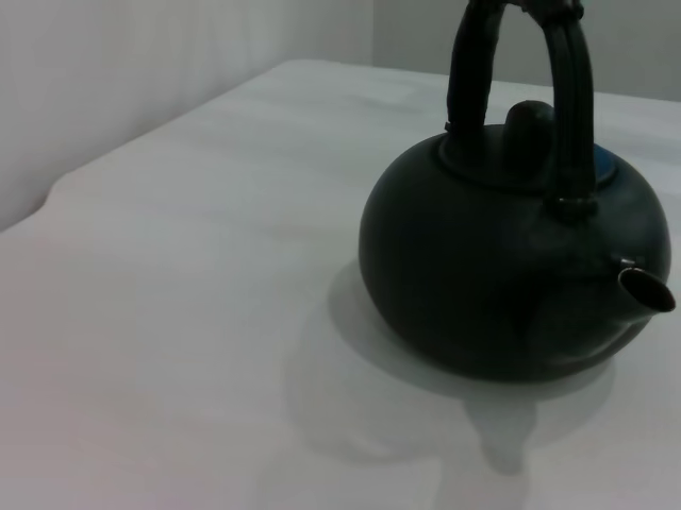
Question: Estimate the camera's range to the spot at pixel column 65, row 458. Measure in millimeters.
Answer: 245

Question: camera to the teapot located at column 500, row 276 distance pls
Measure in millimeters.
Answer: 237

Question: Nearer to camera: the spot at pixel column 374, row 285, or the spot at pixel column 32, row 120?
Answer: spot at pixel column 374, row 285

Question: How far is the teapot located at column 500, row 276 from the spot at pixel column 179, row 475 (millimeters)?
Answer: 138

